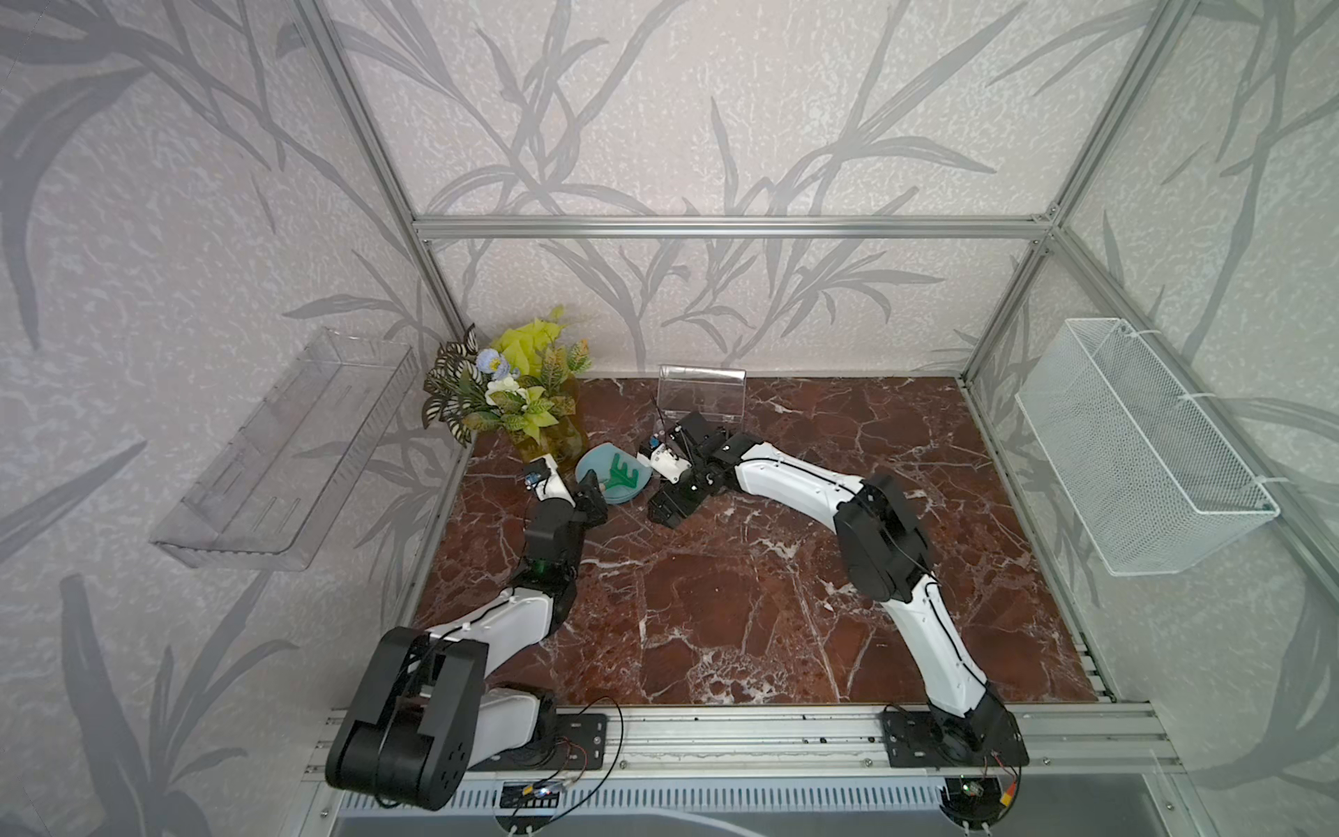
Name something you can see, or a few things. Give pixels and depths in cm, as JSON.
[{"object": "artificial flower plant vase", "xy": [521, 383], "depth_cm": 90.8}, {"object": "white wire mesh basket", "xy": [1171, 501], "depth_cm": 60.4}]
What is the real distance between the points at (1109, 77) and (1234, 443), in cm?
58.5
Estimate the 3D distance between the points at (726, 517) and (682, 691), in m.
0.315
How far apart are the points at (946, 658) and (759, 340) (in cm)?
77.0
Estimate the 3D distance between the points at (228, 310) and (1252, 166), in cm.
127.1
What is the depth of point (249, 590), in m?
0.649
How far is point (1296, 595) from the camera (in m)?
0.592
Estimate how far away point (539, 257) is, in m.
1.033
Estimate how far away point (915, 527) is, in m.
0.606
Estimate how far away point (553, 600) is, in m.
0.646
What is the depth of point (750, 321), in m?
1.167
